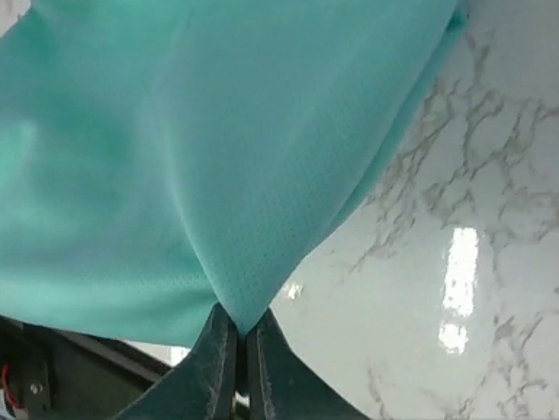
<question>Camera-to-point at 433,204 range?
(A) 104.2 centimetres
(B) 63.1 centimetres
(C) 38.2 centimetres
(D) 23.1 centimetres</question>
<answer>D</answer>
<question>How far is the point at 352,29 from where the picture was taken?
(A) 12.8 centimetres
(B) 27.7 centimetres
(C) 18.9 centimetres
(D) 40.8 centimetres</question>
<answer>C</answer>
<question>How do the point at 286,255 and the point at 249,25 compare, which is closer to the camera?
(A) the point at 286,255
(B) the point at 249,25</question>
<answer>A</answer>
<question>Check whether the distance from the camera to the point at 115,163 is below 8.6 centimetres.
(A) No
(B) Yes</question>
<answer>A</answer>
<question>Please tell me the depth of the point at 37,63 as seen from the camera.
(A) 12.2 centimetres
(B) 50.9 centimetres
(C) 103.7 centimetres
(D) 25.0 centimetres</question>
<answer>D</answer>
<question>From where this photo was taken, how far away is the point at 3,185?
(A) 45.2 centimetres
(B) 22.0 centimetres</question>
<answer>B</answer>
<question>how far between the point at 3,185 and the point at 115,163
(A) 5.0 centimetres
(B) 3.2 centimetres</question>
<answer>A</answer>
